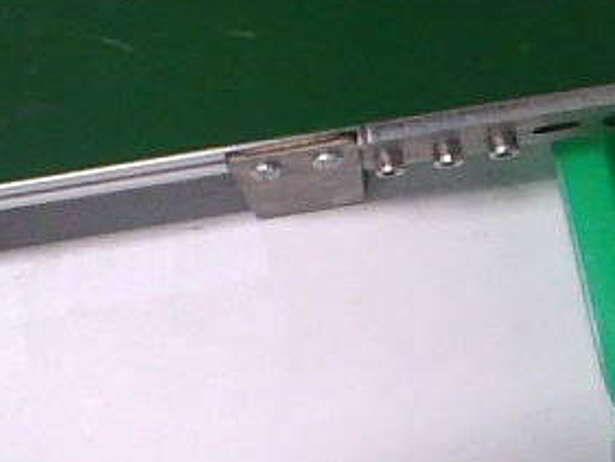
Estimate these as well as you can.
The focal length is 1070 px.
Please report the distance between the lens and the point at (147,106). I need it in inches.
Roughly 10.5 inches.
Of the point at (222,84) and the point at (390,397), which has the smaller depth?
The point at (222,84).
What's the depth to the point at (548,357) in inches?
Roughly 12.5 inches.
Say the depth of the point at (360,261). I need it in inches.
Roughly 12.9 inches.
